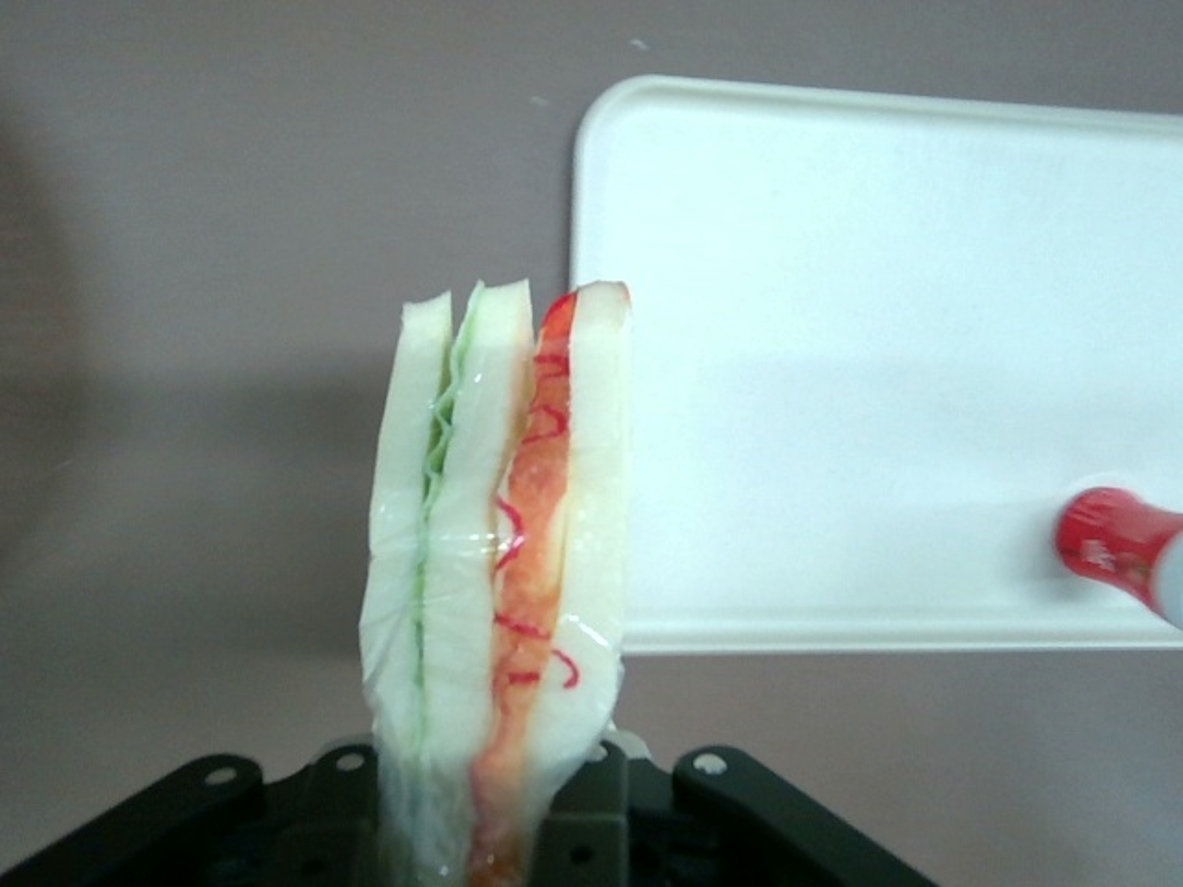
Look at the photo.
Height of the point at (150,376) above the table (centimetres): 0.0
